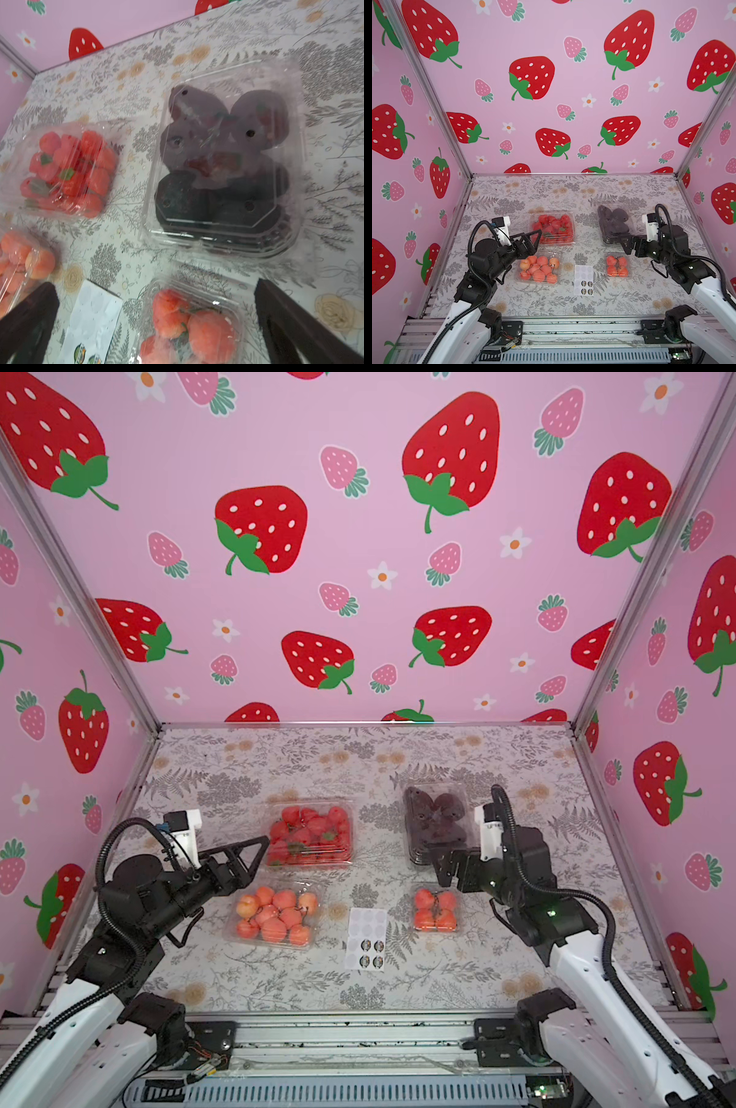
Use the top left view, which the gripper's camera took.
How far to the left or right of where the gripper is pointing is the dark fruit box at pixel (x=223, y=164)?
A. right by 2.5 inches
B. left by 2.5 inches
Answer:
A
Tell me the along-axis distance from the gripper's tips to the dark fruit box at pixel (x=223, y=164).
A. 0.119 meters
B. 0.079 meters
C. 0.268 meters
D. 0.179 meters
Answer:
A
